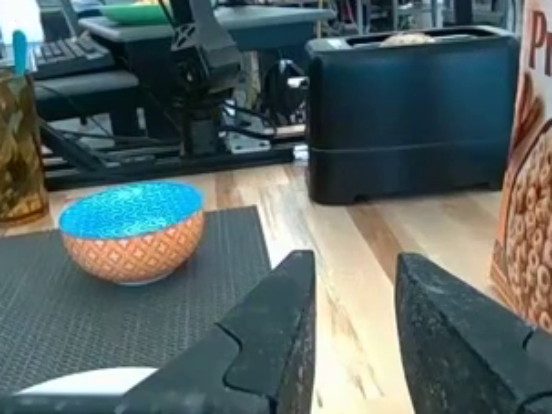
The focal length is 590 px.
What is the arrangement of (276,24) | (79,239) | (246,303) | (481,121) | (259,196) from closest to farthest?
(246,303), (79,239), (481,121), (259,196), (276,24)

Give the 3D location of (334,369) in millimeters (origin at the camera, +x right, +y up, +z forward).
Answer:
(38, -104, 384)

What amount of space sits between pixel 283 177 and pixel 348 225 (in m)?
0.182

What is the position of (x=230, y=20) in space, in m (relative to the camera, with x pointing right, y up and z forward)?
(-0.100, 0.415, 1.303)

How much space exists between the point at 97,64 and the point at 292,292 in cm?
127.8

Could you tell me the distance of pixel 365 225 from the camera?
1.929ft

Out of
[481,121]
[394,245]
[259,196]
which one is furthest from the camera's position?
[259,196]

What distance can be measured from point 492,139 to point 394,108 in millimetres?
110

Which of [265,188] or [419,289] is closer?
[419,289]

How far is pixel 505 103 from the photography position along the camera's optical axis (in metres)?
0.590

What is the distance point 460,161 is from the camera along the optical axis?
2.010ft

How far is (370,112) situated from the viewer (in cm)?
59.7

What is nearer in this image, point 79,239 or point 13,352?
point 13,352

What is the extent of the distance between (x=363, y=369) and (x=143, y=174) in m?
0.487

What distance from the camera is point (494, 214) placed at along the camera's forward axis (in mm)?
581

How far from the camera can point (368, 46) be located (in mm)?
598

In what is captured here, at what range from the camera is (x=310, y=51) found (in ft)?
2.005

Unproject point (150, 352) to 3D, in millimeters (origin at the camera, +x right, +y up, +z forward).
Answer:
(-87, -101, 417)

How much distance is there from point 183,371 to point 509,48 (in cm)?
59.0

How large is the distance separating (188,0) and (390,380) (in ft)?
1.695

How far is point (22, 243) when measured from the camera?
24.51 inches

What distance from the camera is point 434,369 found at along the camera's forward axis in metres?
0.086

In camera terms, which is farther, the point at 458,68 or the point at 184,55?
the point at 184,55
